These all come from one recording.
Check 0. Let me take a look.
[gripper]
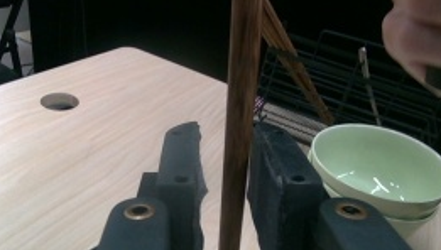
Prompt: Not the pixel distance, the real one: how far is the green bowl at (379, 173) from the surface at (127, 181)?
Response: The distance is about 26.4 cm.

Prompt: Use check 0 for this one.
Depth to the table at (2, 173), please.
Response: It's about 34.0 cm away.

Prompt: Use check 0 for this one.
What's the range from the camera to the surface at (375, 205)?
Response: 31.2 cm or so.

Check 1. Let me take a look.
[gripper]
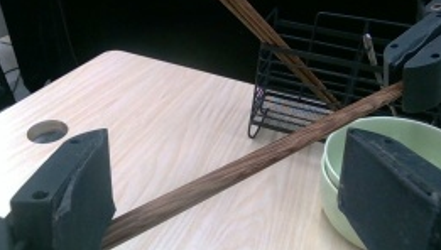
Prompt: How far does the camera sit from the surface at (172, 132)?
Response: Its depth is about 46.6 cm.

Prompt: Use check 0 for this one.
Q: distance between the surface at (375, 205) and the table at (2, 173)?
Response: Approximately 34.3 cm.

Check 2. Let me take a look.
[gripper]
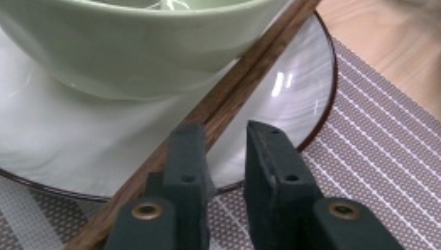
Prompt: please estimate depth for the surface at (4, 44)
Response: 15.6 cm from the camera.

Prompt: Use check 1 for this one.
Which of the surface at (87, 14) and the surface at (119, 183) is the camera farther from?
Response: The surface at (87, 14).

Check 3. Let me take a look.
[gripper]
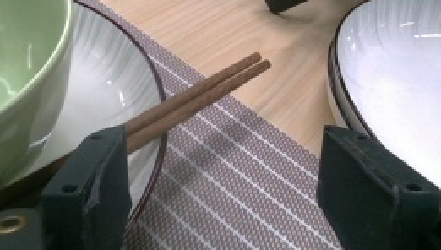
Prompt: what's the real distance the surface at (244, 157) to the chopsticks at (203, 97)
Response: Around 4.4 cm, point to point.

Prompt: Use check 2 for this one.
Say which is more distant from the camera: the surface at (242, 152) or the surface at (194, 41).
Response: It's the surface at (242, 152).

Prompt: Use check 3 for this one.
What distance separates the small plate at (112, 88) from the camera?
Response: Roughly 17.5 cm from the viewpoint.

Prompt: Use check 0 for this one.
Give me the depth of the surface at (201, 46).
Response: Roughly 129.8 cm.

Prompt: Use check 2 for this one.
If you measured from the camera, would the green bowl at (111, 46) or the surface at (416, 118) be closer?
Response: That's the green bowl at (111, 46).

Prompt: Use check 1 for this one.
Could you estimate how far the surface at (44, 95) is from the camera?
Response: The depth is 50.9 cm.

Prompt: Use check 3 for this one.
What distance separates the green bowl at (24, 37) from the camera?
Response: I'd estimate 15.3 cm.

